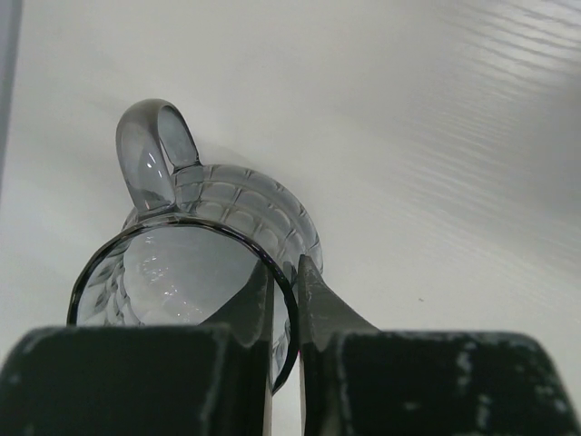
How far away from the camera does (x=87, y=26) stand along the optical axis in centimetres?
20.1

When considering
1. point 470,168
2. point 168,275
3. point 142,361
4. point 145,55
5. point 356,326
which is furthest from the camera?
point 145,55

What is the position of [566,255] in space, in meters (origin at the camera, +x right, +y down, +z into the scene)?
(0.135, 0.017, 0.174)

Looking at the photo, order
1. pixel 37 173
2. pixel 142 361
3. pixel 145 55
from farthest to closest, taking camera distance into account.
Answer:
pixel 37 173, pixel 145 55, pixel 142 361

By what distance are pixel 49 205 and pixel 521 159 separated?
28.6 centimetres

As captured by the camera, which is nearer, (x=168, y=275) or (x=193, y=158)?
(x=168, y=275)

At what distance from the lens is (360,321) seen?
82 millimetres

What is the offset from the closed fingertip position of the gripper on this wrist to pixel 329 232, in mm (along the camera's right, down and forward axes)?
(22, -11, 50)

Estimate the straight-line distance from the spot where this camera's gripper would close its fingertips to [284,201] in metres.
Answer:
0.04

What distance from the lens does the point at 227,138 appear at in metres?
0.20

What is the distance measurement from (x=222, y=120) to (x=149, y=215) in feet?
0.31

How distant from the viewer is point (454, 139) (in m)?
0.17

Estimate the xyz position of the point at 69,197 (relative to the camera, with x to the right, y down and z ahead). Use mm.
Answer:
(-150, -16, 235)

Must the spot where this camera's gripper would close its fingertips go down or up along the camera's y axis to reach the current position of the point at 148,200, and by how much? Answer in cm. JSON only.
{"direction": "up", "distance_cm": 2.5}

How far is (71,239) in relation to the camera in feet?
0.80

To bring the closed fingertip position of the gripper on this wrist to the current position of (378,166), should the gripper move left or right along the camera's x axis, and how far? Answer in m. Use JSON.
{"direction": "right", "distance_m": 0.046}

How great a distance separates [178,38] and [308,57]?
73mm

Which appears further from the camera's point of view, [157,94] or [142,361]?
[157,94]

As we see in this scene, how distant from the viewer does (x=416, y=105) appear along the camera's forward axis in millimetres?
172

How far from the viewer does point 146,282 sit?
143 mm

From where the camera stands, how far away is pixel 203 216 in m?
0.12

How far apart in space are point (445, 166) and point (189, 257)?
0.425 ft

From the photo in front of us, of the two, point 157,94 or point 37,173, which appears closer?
point 157,94

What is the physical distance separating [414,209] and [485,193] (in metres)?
0.03

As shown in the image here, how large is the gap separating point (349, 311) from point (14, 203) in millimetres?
265

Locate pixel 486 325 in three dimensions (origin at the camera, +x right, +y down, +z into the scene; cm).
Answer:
(10.5, 5.7, 19.2)

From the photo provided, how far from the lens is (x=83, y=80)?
0.691 ft
